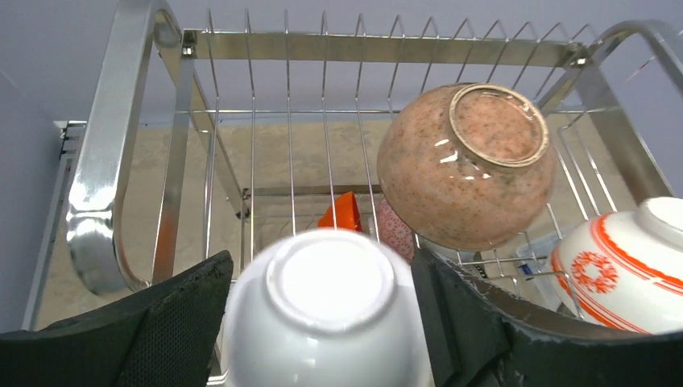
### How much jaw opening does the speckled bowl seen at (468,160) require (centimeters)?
11.4 cm.

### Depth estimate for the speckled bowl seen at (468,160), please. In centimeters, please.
20.5 cm.

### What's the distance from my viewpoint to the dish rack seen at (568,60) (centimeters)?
33.5 cm.

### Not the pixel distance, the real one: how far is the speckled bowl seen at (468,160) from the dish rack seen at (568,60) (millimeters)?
225 mm.

